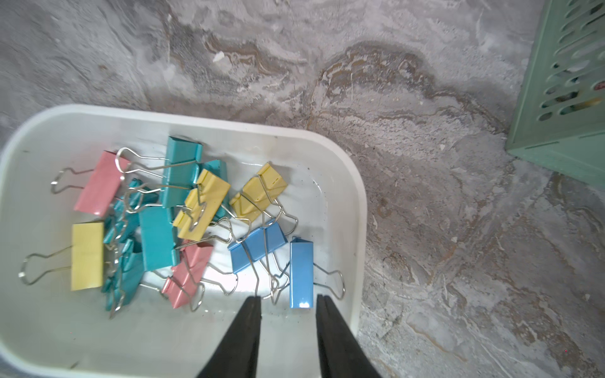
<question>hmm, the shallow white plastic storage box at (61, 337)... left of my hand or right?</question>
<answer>Left.</answer>
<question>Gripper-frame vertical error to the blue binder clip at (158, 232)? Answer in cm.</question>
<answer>Down: 2.6cm.</answer>
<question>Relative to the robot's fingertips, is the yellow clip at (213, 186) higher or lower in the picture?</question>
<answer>Higher.</answer>
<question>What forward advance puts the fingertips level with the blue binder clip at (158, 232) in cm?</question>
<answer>8.1cm.</answer>
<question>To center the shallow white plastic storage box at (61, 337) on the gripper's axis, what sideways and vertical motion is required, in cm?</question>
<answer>Left: 16.9cm, down: 7.5cm.</answer>
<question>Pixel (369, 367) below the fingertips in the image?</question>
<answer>Yes.</answer>
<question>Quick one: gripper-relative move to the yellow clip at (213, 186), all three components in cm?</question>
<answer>Left: 6.4cm, up: 1.1cm, forward: 8.9cm.</answer>
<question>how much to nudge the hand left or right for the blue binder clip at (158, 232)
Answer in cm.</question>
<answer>Left: 11.4cm.</answer>
